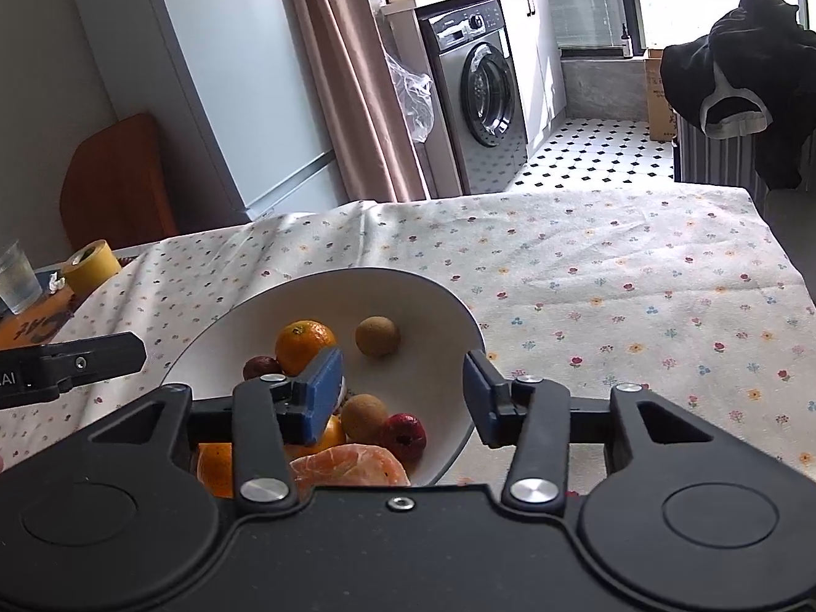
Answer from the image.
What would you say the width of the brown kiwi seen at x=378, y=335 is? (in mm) 29 mm or so.
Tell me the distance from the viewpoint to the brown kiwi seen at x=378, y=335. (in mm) That's 278 mm.
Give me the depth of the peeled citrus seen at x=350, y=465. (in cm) Depth: 18.5 cm.
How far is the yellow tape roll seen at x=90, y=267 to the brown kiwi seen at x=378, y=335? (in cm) About 42.9 cm, straight-line.
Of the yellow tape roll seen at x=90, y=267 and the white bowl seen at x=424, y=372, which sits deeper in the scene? It would be the yellow tape roll.
